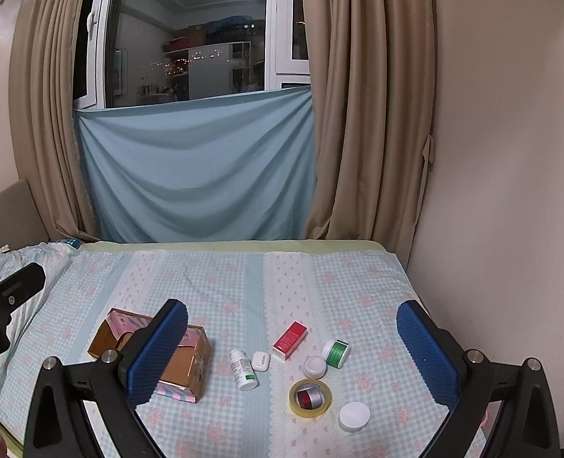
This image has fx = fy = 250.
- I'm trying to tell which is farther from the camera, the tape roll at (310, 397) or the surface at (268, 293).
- the surface at (268, 293)
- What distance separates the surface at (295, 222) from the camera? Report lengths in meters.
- approx. 1.262 m
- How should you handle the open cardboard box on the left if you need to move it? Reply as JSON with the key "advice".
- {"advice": "Grip it gently by its sides so the cardboard isn't crushed, and keep it level so nothing inside falls out."}
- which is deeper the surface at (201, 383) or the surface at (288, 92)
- the surface at (288, 92)
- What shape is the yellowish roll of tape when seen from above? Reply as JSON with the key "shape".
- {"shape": "ring"}
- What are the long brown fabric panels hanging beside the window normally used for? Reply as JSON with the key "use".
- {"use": "covering the window to block light and give privacy"}
